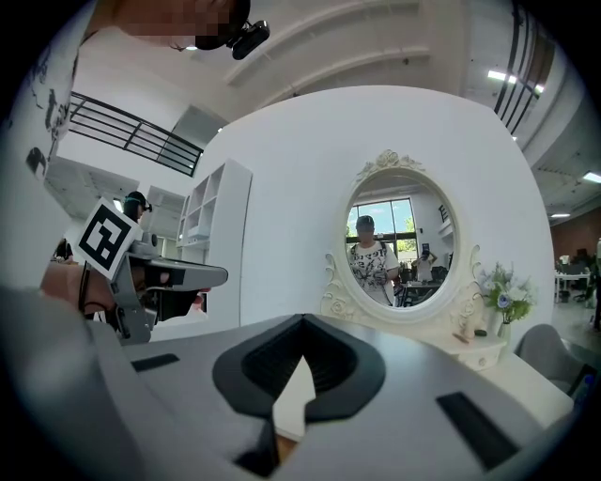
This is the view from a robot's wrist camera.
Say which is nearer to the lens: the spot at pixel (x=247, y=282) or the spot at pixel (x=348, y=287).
the spot at pixel (x=348, y=287)
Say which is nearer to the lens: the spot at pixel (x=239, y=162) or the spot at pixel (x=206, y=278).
the spot at pixel (x=206, y=278)
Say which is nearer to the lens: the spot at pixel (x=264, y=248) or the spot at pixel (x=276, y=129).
the spot at pixel (x=264, y=248)
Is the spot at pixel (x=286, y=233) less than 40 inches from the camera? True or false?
true
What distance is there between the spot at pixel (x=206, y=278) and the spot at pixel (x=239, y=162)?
about 59.1 inches
